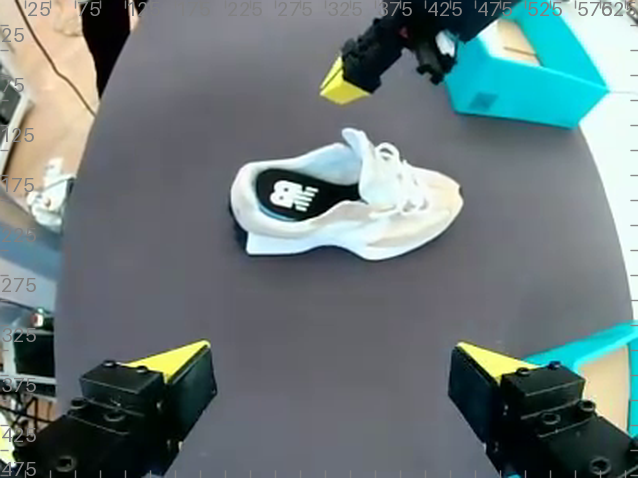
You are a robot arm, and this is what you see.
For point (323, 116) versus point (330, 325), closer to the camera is point (330, 325).
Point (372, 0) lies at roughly 60.5 cm from the camera.
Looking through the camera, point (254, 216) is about 34.1 cm away.
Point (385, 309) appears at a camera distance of 40.6 cm.
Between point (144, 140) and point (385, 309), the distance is 44.4 cm.
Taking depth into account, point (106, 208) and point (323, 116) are 36.4 cm apart.
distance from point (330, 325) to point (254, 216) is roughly 16.3 cm
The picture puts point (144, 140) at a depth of 46.9 cm.
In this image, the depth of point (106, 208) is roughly 43.2 cm.
